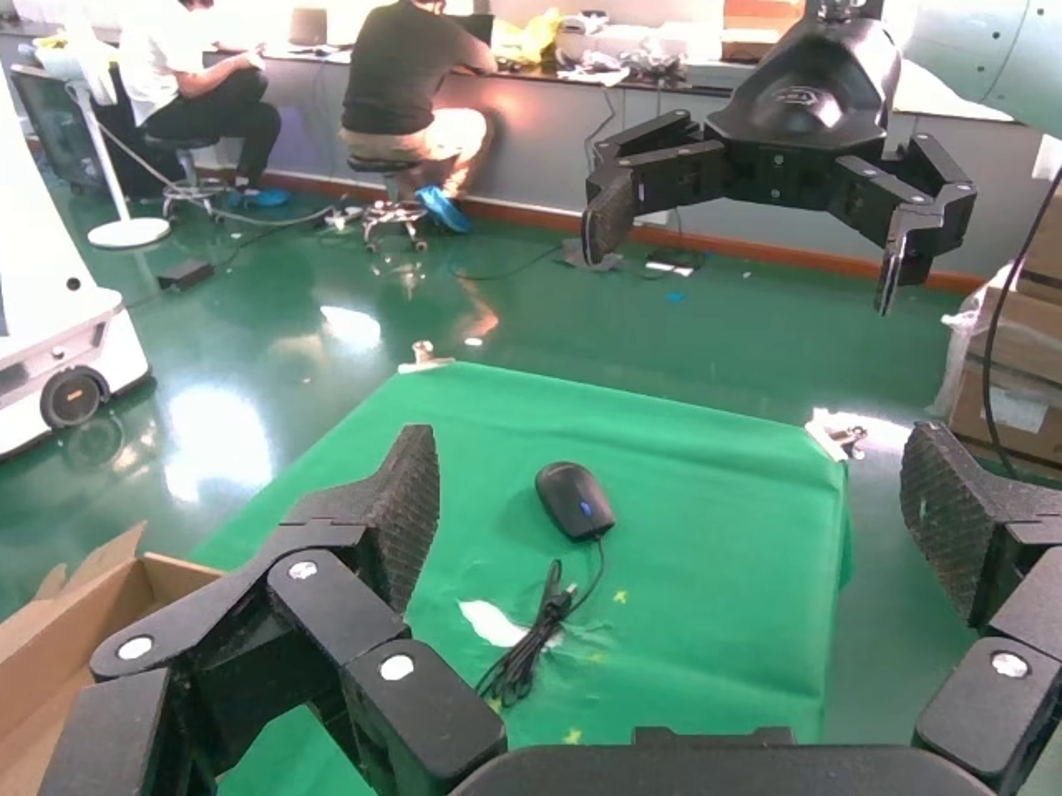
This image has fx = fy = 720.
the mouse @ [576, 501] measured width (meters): 0.06
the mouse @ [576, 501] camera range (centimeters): 74
